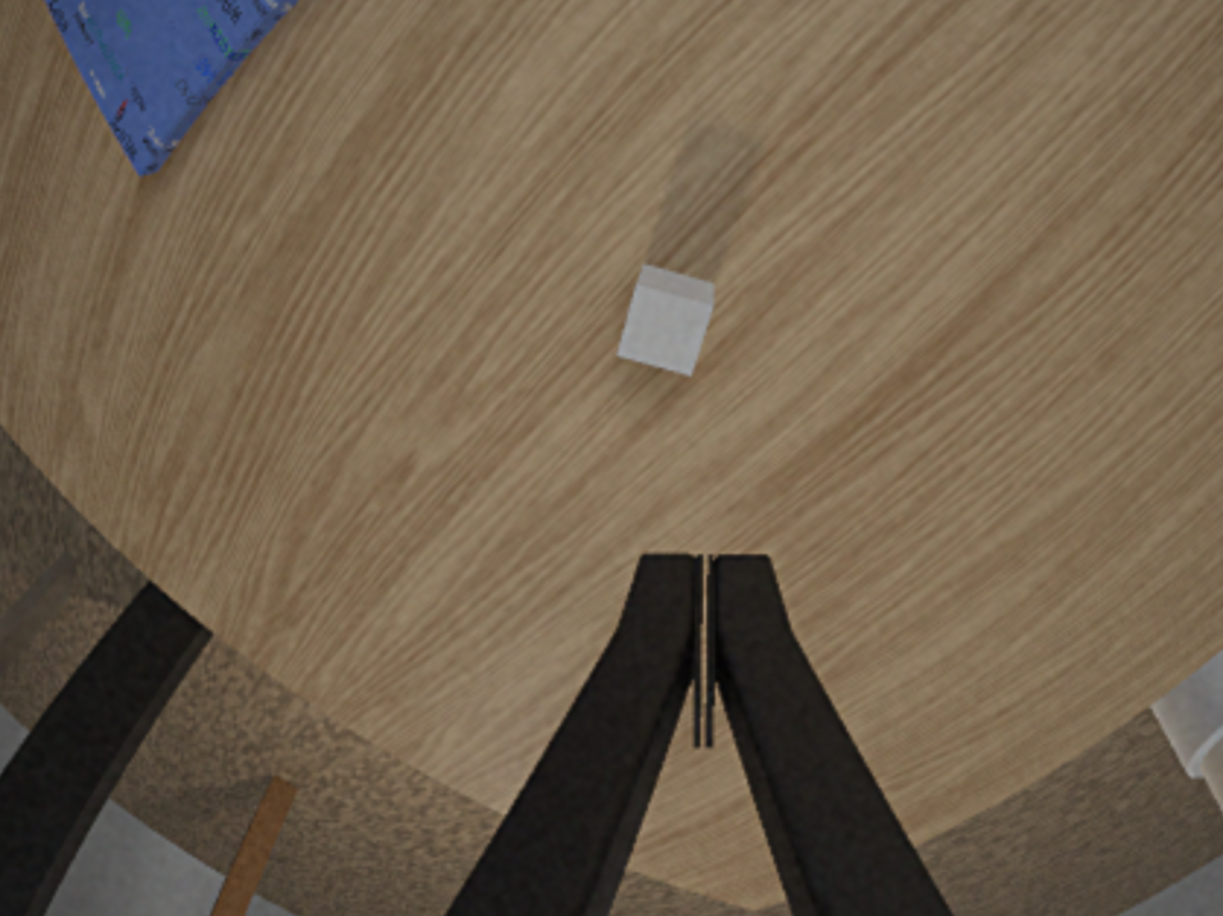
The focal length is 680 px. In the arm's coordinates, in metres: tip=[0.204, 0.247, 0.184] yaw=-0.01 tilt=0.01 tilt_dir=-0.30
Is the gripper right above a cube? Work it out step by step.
Cube: pixel (666, 319)
Spot straight below the gripper: (705, 324)
Error right in the image ~ -0.012 m
Error up in the image ~ 0.010 m
Image right, in the arm's axes = (cos(yaw), sin(yaw)) = (cos(-0.01), sin(-0.01)) = (1.000, -0.010)
Image up, in the arm's axes = (-sin(yaw), cos(yaw)) = (0.010, 1.000)
Move = error right * image right + error up * image up = -0.012 * (1.000, -0.010) + 0.010 * (0.010, 1.000) = (-0.012, 0.010) m
New position = tip + move = (0.204, 0.247) + (-0.012, 0.010) = (0.192, 0.257) m
Distance to move = sqrt((-0.012)**2 + 0.010**2) = 0.016 m
Lined up (within 0.02 m)? 0.016 < 0.02, so yes
